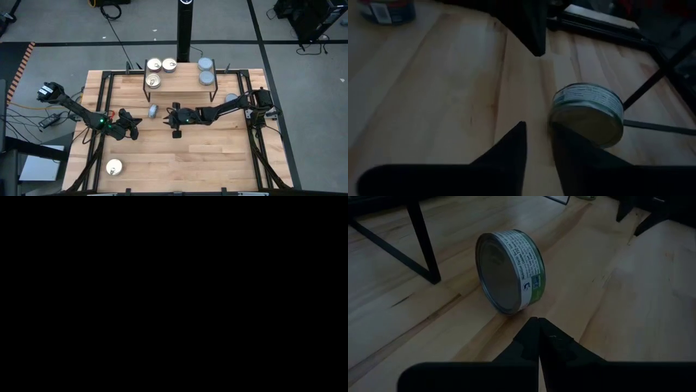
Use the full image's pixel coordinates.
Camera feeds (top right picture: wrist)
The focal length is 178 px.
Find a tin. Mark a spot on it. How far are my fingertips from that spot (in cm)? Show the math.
Where the fingertips would meet: pixel (540, 128), depth ≈ 10.9 cm
Tin: pixel (587, 111), depth ≈ 17.9 cm
Ahead = object depth - fingertip depth = 17.9 - 10.9 = 7.0 cm
Right of the fingertips ≈ 5.4 cm
Down from the fingertips ≈ -0.6 cm
Distance = sqrt(ahead^2 + right^2 + down^2) = sqrt(7.0^2 + 5.4^2 + (-0.6)^2) = 8.9 cm
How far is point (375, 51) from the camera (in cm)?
25.5
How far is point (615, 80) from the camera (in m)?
0.35
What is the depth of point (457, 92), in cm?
24.4
